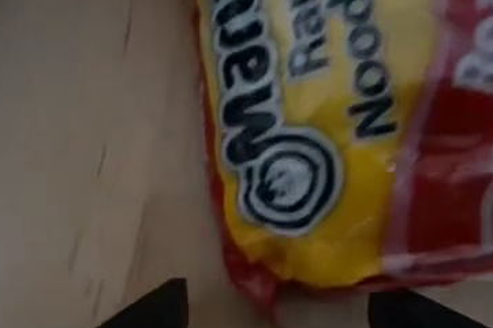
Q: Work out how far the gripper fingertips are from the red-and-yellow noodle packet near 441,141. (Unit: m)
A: 0.052 m
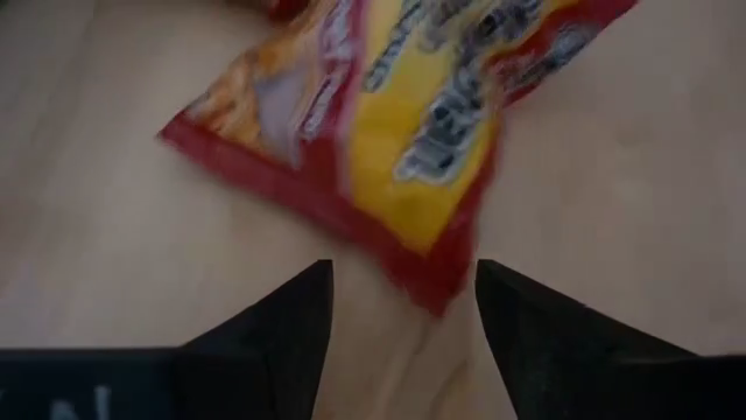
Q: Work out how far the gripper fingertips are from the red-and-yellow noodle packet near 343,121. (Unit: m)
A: 0.049 m
